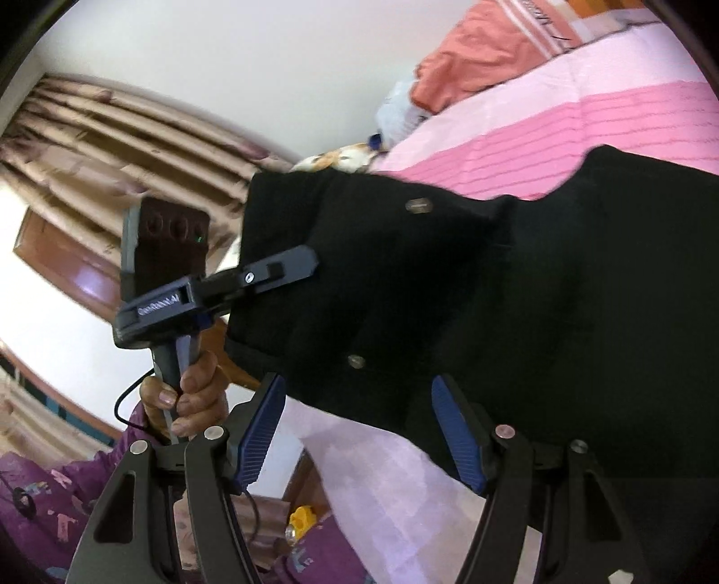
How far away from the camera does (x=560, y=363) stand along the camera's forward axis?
11.0 centimetres

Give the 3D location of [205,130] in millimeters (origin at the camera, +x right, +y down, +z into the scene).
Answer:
(-617, -692, 816)

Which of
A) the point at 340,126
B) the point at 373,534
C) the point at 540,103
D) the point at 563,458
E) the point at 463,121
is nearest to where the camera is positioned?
the point at 563,458

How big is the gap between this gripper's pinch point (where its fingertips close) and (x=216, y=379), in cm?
11.2

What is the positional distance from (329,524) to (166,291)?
0.253 meters

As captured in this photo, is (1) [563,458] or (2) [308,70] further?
(2) [308,70]

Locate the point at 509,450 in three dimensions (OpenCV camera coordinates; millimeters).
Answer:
(42, 41, 61)

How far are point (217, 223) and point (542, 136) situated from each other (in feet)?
3.346

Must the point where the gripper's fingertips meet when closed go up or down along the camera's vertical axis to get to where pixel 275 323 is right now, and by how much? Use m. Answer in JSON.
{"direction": "up", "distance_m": 0.026}

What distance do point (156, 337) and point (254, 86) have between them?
904mm

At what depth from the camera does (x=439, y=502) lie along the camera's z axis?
0.139 metres

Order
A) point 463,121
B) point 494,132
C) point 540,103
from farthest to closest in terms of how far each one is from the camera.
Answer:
point 463,121
point 494,132
point 540,103

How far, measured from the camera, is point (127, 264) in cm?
13.8

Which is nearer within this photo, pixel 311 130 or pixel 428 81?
pixel 428 81

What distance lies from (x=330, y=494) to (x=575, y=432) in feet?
0.774

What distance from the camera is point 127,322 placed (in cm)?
10.8

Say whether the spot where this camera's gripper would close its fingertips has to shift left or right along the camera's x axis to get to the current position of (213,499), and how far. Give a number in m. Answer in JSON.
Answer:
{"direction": "left", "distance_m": 0.034}

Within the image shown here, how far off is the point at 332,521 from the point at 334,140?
987 millimetres

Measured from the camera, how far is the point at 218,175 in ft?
2.872

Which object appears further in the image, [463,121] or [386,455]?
[463,121]

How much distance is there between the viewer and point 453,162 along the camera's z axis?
31.6cm

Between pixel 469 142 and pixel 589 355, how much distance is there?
12.24 inches

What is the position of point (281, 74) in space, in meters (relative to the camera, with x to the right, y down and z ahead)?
(-0.227, -0.664, 0.570)

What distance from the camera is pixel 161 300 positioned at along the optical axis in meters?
0.121

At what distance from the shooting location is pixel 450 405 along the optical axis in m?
0.092

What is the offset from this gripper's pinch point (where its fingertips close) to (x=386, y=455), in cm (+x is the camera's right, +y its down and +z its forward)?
(2.0, 8.7, 7.4)

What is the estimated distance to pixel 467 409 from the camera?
8.4cm
